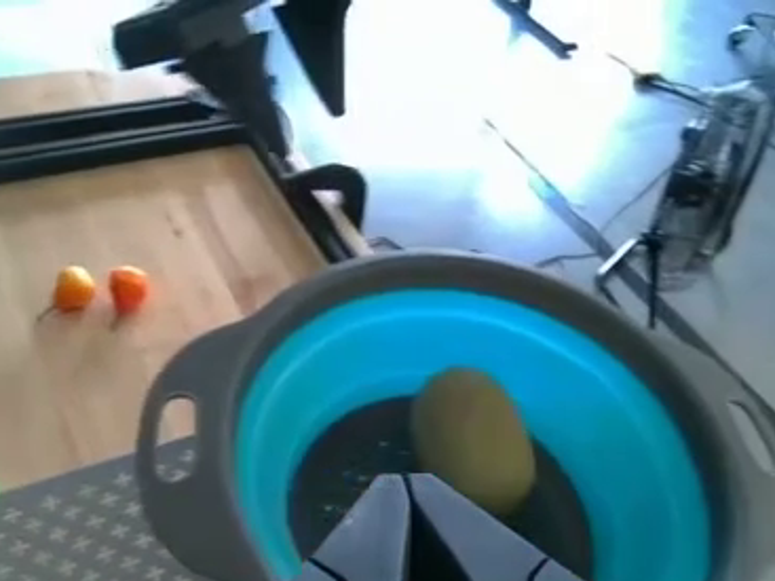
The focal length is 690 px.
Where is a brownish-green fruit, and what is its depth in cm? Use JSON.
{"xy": [469, 434], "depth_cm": 29.0}
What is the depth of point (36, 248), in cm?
58.3
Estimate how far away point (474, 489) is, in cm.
28.5
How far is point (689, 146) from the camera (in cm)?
167.6
